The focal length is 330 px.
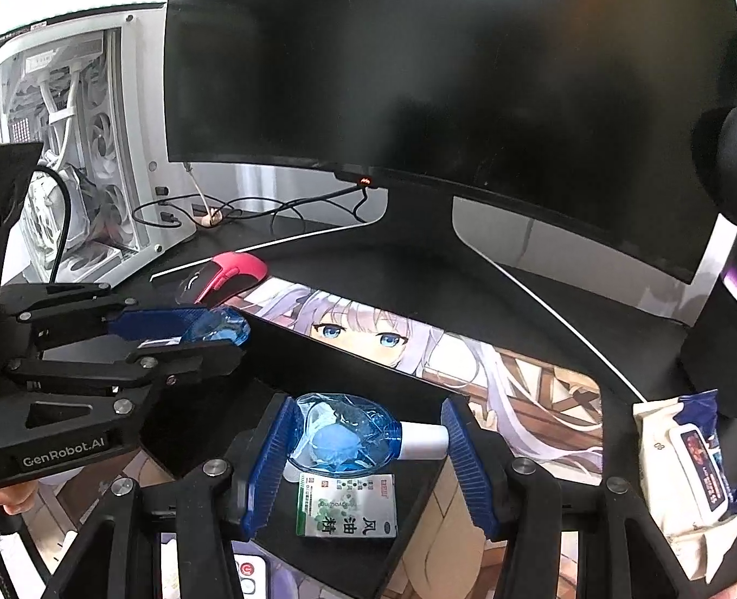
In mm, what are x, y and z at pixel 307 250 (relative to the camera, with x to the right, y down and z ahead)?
(-83, -68, 448)

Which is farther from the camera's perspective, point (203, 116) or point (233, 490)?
point (203, 116)

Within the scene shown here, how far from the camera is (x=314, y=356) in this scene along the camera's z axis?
0.20m

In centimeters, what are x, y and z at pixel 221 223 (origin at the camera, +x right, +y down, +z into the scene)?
(-26.1, -13.9, 54.2)

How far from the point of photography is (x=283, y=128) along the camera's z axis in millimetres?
282

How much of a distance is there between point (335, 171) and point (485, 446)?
10.55 inches

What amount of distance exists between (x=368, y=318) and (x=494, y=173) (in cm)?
18.2

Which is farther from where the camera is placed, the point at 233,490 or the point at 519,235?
the point at 519,235

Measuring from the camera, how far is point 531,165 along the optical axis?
0.21 meters

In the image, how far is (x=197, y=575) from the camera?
0.04 metres

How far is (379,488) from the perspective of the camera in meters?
0.17

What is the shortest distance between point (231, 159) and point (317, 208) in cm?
21.5

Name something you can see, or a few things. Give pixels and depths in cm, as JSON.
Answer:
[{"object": "red mouse", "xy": [229, 274], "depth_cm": 34.3}, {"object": "white cap", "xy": [424, 440], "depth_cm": 10.1}, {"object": "black open box", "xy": [365, 372], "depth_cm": 19.1}, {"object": "small white remote", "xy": [251, 575], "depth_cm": 12.9}]

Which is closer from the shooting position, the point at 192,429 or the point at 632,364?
the point at 192,429

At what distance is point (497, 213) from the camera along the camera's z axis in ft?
1.36

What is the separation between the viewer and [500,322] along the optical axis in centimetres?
33.0

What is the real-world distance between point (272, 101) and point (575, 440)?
15.77 inches

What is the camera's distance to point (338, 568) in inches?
5.61
